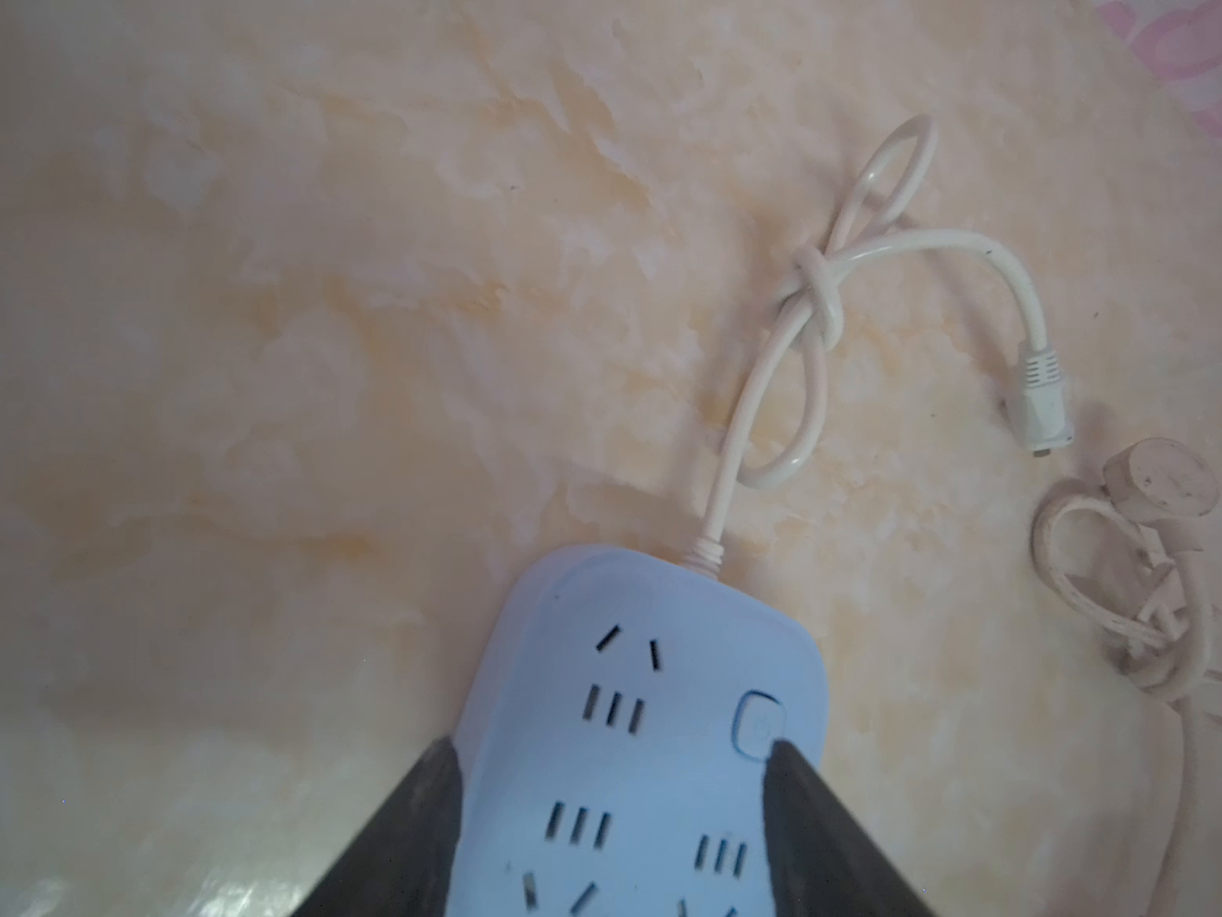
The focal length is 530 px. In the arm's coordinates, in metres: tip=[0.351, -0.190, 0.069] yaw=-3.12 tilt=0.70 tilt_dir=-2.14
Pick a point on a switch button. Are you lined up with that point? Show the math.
Switch button: pixel (759, 721)
Going straight down, the gripper lands at: (558, 717)
Gap right in the picture ≈ 0.056 m
Gap up in the picture ≈ -0.008 m
Picture right, in the arm's axes = (cos(yaw), sin(yaw)) = (cos(-3.12), sin(-3.12)) = (-1.000, -0.022)
Picture up, in the arm's axes = (-sin(yaw), cos(yaw)) = (0.022, -1.000)
Move = gap right × picture right + gap up × picture up = 0.056 × (-1.000, -0.022) + (-0.008) × (0.022, -1.000) = (-0.056, 0.007) m
Target = tip + move = (0.351, -0.190) + (-0.056, 0.007) = (0.295, -0.183) m
Distance to move = √((-0.056)² + 0.007²) = 0.056 m
Lined up (within 0.02 m)? 0.056 ≥ 0.02, so no
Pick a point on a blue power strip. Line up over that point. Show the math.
Blue power strip: pixel (659, 654)
Going straight down, the gripper lands at: (558, 717)
Gap right in the picture ≈ 0.026 m
Gap up in the picture ≈ 0.010 m
Picture right, in the arm's axes = (cos(yaw), sin(yaw)) = (cos(-3.12), sin(-3.12)) = (-1.000, -0.022)
Picture up, in the arm's axes = (-sin(yaw), cos(yaw)) = (0.022, -1.000)
Move = gap right × picture right + gap up × picture up = 0.026 × (-1.000, -0.022) + 0.010 × (0.022, -1.000) = (-0.026, -0.011) m
Target = tip + move = (0.351, -0.190) + (-0.026, -0.011) = (0.325, -0.201) m
Distance to move = √((-0.026)² + (-0.011)²) = 0.028 m
Lined up before moving (within 0.02 m)? 0.028 ≥ 0.02, so no
